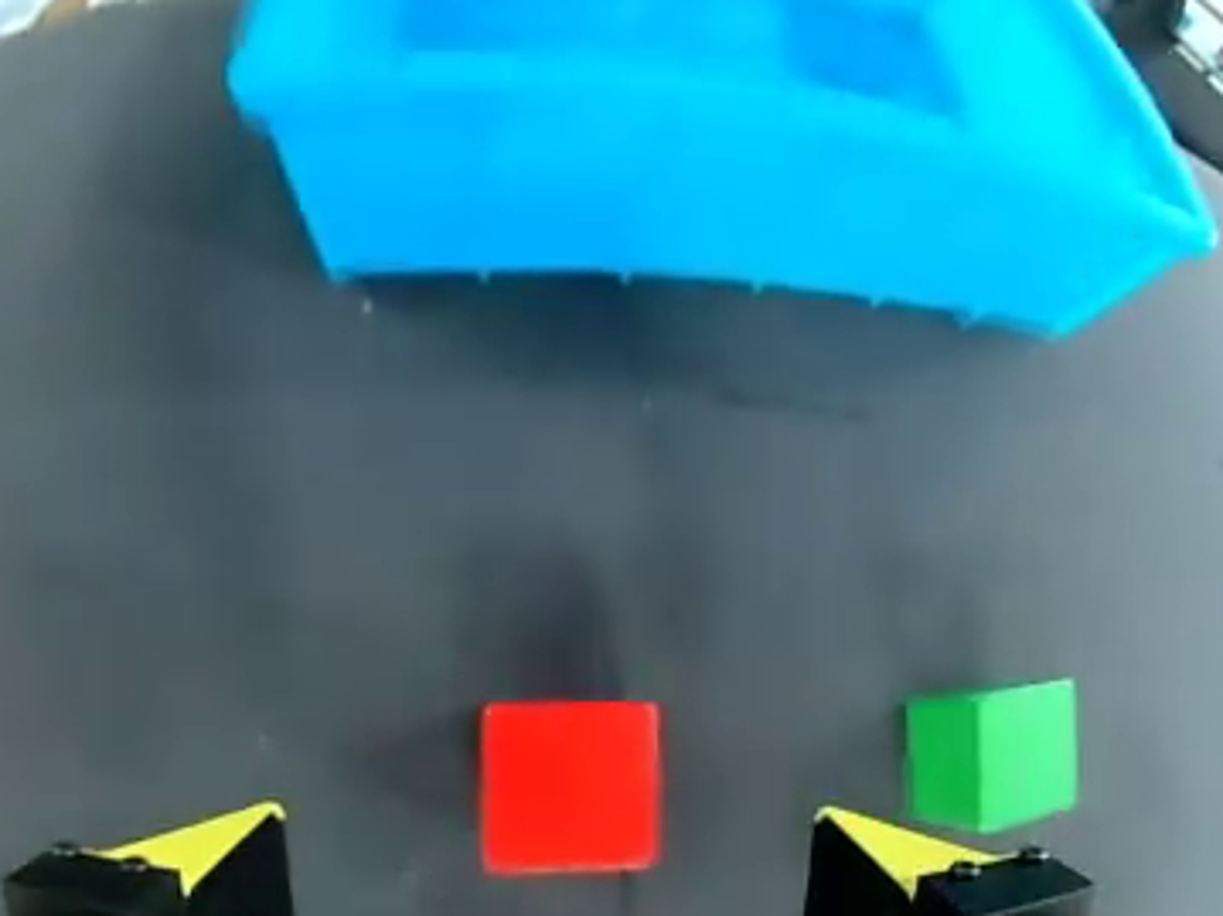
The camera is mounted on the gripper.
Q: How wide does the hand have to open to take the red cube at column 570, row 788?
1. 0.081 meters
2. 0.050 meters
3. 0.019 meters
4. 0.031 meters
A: 4
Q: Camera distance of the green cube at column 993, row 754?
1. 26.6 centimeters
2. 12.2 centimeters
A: 2
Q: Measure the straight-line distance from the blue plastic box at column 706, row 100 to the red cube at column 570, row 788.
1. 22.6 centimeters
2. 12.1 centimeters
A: 2
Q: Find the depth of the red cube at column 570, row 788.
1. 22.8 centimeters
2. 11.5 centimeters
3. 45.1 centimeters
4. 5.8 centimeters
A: 2
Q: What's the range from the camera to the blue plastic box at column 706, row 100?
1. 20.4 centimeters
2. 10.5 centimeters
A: 2
